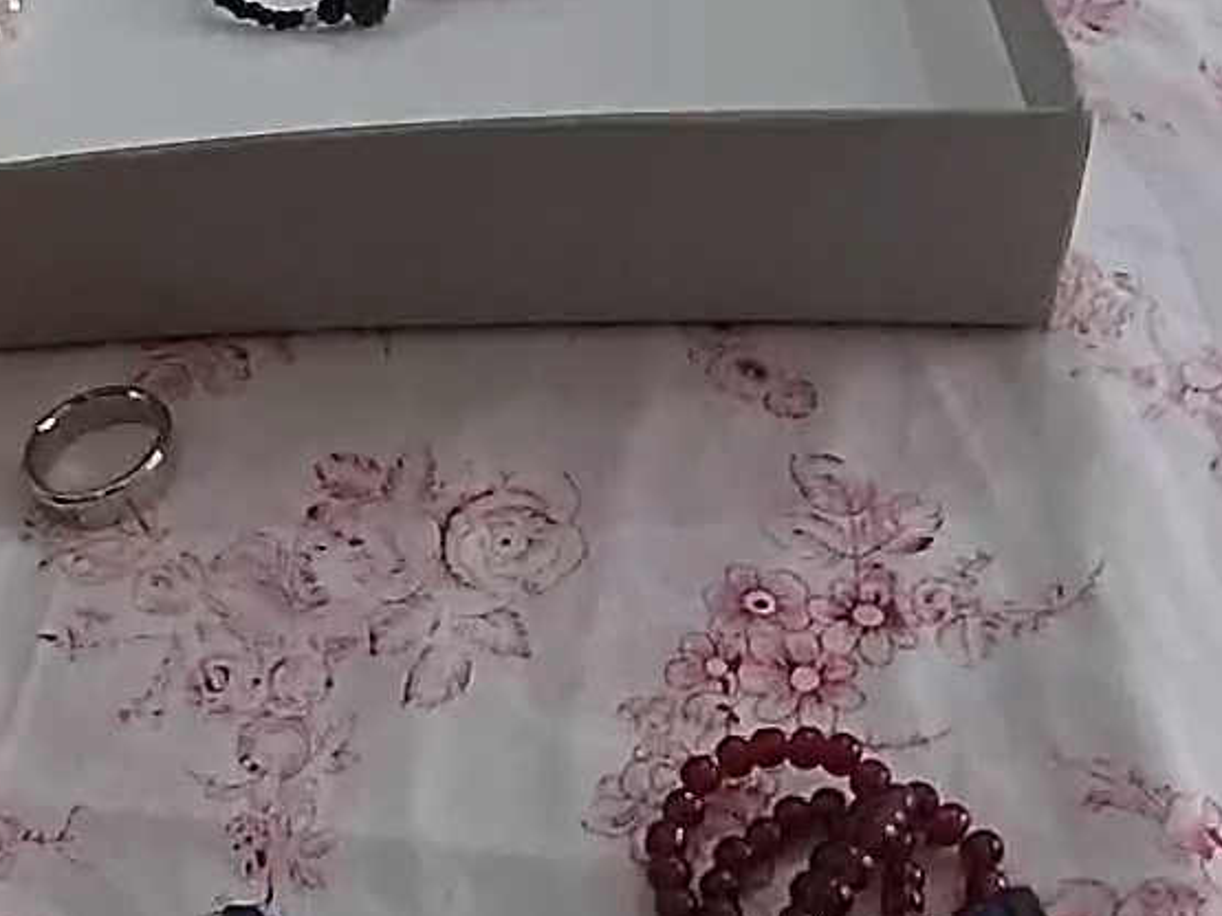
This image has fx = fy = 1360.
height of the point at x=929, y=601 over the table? approximately 0 mm
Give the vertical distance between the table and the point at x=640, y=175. approximately 27 mm
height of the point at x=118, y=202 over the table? approximately 29 mm
